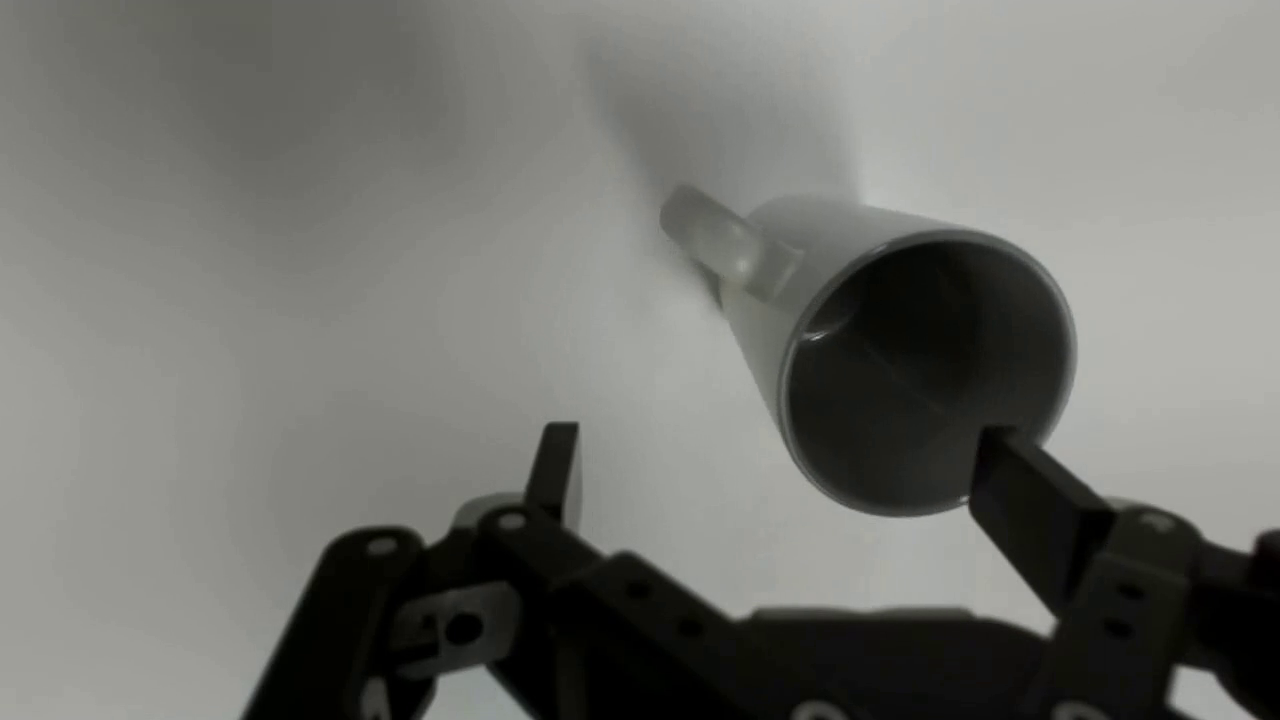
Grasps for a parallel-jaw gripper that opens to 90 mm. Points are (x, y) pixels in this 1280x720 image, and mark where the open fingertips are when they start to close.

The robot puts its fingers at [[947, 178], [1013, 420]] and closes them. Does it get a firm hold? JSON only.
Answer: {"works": true}

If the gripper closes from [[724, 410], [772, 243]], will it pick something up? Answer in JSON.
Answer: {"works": false, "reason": "slips"}

